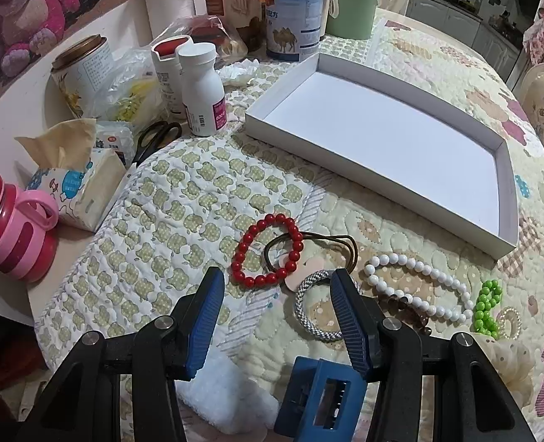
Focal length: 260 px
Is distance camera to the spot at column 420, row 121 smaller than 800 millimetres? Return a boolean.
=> True
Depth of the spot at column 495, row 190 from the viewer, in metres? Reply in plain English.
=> The range from the camera to the spot at column 495, row 190 is 0.251 metres.
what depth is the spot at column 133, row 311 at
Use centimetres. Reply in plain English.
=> The spot at column 133, row 311 has a depth from the camera of 19.5 centimetres.
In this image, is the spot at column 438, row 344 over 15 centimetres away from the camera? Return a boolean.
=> False
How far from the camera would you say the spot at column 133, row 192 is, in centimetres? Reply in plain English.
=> Measured from the camera, the spot at column 133, row 192 is 24.7 centimetres away.
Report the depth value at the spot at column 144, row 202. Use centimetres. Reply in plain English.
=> From the viewpoint of this photo, the spot at column 144, row 202 is 24.5 centimetres away.
